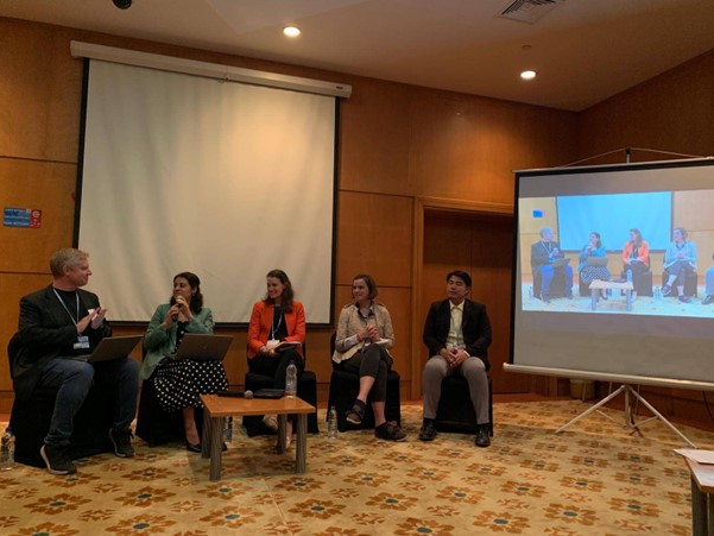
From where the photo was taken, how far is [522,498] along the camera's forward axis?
262 cm

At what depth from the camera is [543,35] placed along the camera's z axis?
4.36 metres

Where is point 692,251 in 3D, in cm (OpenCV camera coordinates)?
(223, -11, 362)

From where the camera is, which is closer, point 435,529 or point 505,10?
point 435,529

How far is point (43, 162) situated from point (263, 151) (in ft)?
5.68

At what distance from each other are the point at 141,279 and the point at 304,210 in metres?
1.49

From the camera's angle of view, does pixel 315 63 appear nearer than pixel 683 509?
No

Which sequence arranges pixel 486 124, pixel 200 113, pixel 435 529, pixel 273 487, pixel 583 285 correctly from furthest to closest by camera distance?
pixel 486 124
pixel 200 113
pixel 583 285
pixel 273 487
pixel 435 529

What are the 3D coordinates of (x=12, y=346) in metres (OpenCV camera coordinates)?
(-1.89, 0.43, 2.98)

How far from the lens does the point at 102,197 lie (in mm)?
4322

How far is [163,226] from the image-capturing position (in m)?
4.49

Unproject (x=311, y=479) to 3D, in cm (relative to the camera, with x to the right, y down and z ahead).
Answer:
(-23, 109, 279)

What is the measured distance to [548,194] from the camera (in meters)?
4.11

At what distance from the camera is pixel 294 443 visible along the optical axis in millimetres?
3511

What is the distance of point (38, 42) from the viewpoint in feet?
14.1

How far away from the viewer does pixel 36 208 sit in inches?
167

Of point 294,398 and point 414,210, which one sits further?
point 414,210

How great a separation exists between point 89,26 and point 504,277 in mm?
4548

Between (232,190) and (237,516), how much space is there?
3004 millimetres

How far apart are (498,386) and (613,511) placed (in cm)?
334

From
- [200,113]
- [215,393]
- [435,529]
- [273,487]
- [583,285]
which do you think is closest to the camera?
[435,529]

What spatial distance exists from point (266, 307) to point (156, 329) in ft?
2.77

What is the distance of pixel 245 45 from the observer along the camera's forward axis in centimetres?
463
